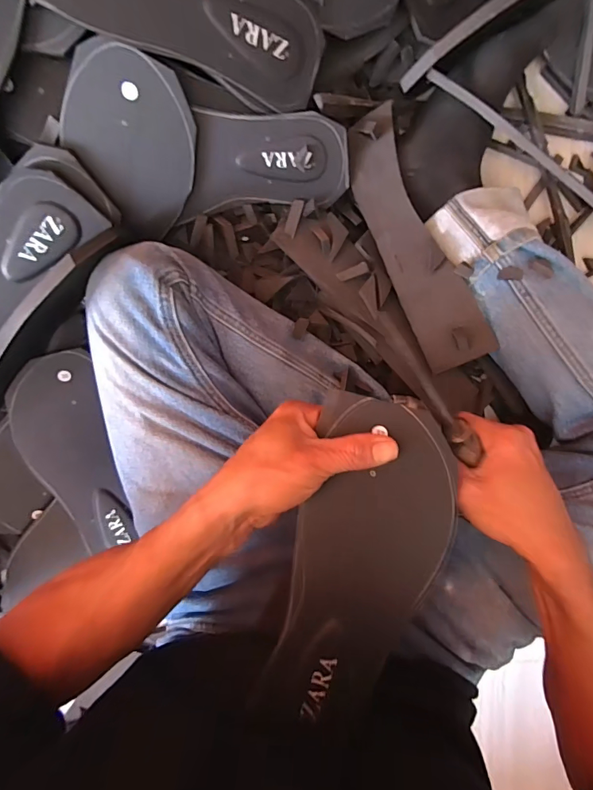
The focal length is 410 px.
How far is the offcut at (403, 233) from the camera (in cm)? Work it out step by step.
Edge pixels: (360, 119), (467, 362)
Actual span ≈ 26.5 cm
Span in pixels = √((467 - 360)² + (362 - 119)²) = 266 px
Distance from the camera = focal length × actual span / span in pixels = 410 × 26.5 / 266 = 40.8 cm
